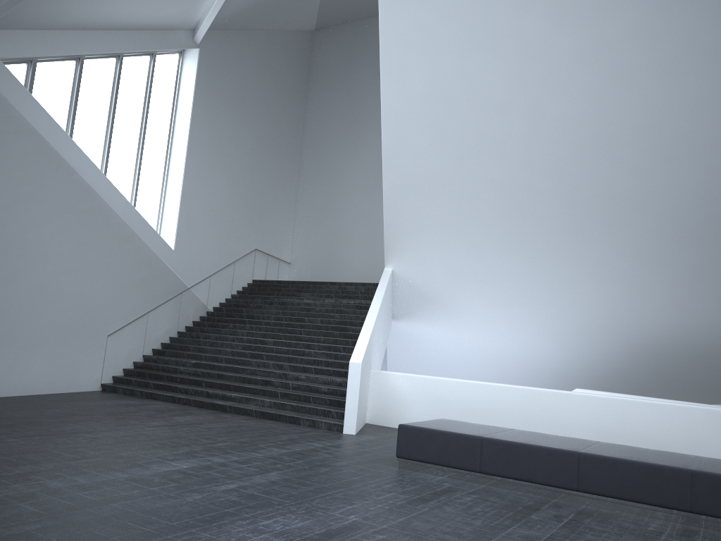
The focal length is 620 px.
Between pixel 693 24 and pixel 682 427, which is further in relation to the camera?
pixel 682 427

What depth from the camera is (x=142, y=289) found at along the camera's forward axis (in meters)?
15.9

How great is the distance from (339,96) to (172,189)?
408 inches

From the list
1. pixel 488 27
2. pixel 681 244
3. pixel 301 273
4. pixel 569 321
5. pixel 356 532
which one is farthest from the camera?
pixel 301 273

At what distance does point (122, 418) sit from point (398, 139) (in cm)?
784

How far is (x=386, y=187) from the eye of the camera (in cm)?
1488

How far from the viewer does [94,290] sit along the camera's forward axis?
46.3 feet

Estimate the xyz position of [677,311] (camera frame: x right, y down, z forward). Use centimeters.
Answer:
(630, 82, 1241)

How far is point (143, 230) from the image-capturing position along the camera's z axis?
51.7ft

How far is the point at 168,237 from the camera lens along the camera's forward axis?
1724 cm

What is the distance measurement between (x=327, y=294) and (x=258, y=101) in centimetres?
759

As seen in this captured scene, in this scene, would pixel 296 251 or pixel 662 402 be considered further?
pixel 296 251

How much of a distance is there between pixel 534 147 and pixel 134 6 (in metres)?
9.06

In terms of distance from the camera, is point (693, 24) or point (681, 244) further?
point (681, 244)

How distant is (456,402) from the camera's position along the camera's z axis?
39.0ft

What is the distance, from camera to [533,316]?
1500 centimetres

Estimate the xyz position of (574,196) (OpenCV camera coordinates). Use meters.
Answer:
(4.09, -1.42, 11.96)

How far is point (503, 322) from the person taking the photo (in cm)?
1582

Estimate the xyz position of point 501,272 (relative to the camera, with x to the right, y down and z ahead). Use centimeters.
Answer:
(330, 6, 1459)

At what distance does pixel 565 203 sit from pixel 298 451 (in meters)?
7.11

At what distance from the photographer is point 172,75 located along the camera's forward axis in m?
17.7

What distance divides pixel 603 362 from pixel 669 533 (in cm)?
903

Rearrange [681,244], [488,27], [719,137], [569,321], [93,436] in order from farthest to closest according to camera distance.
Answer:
1. [569,321]
2. [681,244]
3. [488,27]
4. [719,137]
5. [93,436]
